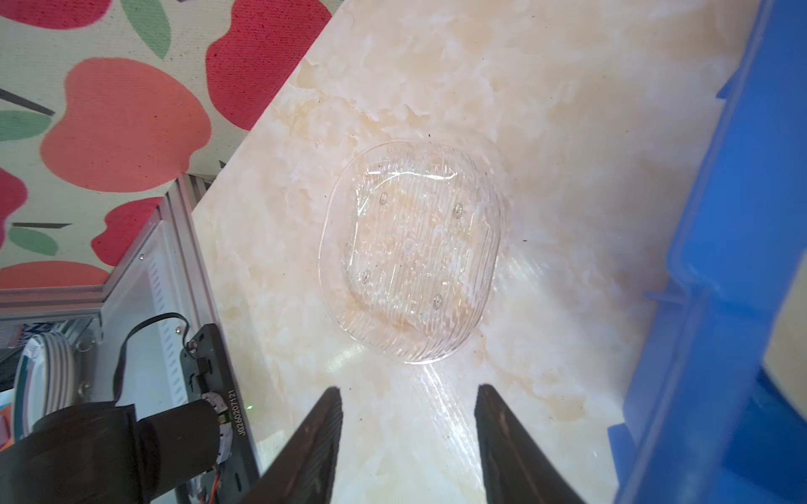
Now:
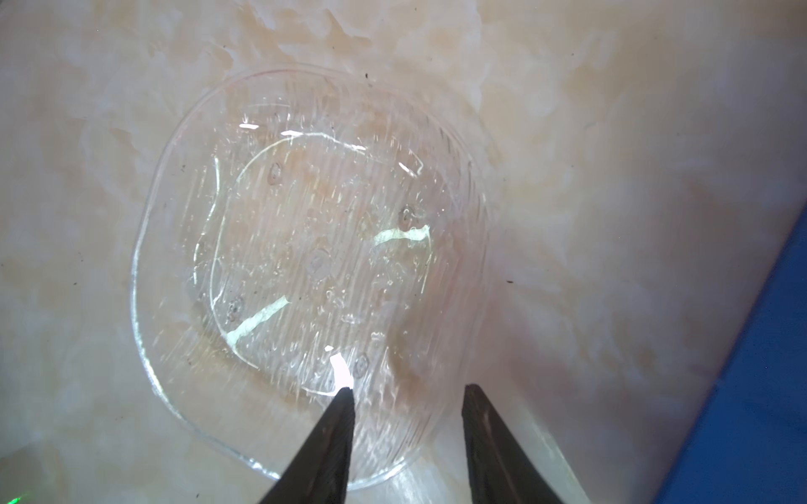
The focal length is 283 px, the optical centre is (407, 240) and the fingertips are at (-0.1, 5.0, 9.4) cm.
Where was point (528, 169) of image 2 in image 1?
[530, 171]
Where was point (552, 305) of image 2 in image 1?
[554, 251]
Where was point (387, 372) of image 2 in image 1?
[453, 303]
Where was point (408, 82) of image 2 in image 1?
[453, 134]
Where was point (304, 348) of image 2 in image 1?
[404, 295]
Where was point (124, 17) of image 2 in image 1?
[302, 130]
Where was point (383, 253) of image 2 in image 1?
[446, 234]
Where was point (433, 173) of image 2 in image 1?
[471, 182]
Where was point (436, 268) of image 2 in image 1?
[477, 238]
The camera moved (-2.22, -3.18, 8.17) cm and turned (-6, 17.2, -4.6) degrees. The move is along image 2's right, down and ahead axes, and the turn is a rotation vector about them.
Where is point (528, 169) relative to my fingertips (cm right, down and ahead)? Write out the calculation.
Same point in image 1: (530, 171)
Lens distortion: small
Without the rotation = (530, 171) rotated by (6, -17.2, 4.6) degrees = (446, 152)
Parallax in x = 446 - 528 = -82 px
Pixels from centre = 446 - 407 = 39 px
Depth = (focal length × move right - pixels from centre × move ahead) / parallax = (283 × (-2.22) - 39 × 8.17) / (-82) = (-628.26 - 318.63) / (-82) = -946.89 / (-82) = 11.5 cm
Right of the camera ≈ 4.9 cm
Down from the camera ≈ -2.7 cm
Offset = (right, down, depth) - fingertips = (4.9, -2.7, 11.5) - (-0.1, 5.0, 9.4) = (5.0, -7.7, 2.1) cm
If I closed now, would that point be between the fingertips? no
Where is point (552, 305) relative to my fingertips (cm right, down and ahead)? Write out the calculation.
Same point in image 1: (554, 251)
Lens distortion: small
Without the rotation = (554, 251) rotated by (6, -17.2, 4.6) degrees = (458, 229)
Parallax in x = 458 - 552 = -94 px
Pixels from centre = 458 - 407 = 51 px
Depth = (focal length × move right - pixels from centre × move ahead) / parallax = (283 × (-2.22) - 51 × 8.17) / (-94) = (-628.26 - 416.67) / (-94) = -1044.93 / (-94) = 11.1 cm
Right of the camera ≈ 5.7 cm
Down from the camera ≈ 2.4 cm
Offset = (right, down, depth) - fingertips = (5.7, 2.4, 11.1) - (-0.1, 5.0, 9.4) = (5.8, -2.6, 1.7) cm
If I closed now, would that point be between the fingertips? no
